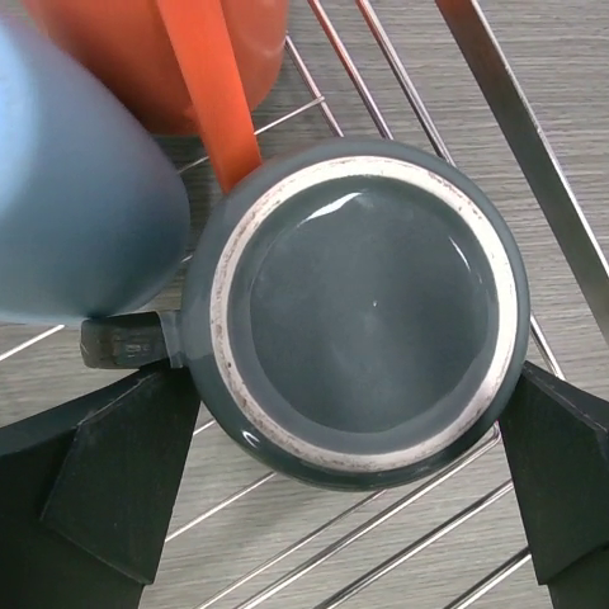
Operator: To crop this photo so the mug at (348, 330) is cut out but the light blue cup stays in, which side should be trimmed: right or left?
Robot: right
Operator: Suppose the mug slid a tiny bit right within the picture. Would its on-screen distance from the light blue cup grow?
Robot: yes
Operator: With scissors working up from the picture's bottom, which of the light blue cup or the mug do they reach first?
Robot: the mug
